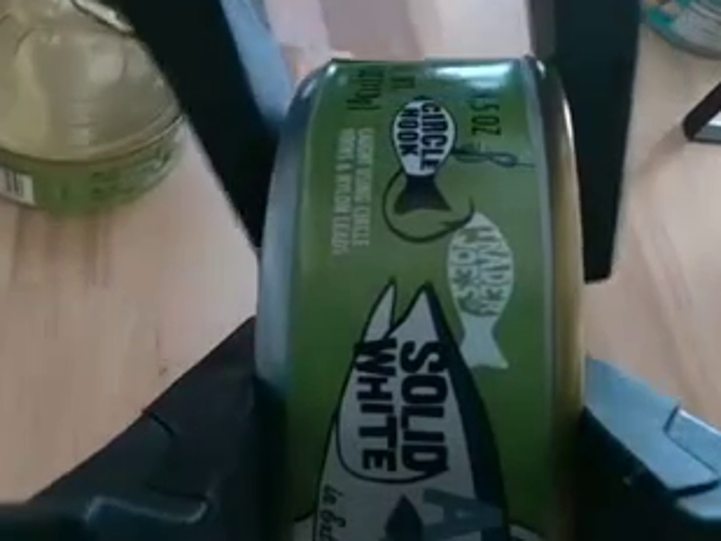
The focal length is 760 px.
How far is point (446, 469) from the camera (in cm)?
7.8
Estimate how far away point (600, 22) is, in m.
0.10
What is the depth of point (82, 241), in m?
0.25
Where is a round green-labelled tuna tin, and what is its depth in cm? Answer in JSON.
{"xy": [418, 334], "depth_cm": 7.9}
